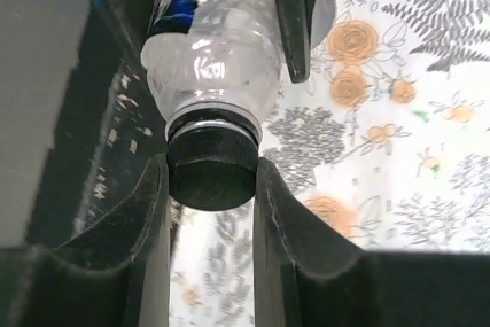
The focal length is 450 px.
[request] Would a computed width ratio of the black cap located at (212, 158) over the bottle located at (212, 51) above one be a mistake?
[reply] Yes
[request] Which one would leave less free room on a small plate if set down on it, the bottle located at (212, 51) or the black cap located at (212, 158)?
[reply] The bottle
[request] Which has less clearance from the photo's bottom edge, the bottle located at (212, 51) or the black cap located at (212, 158)?
[reply] The black cap
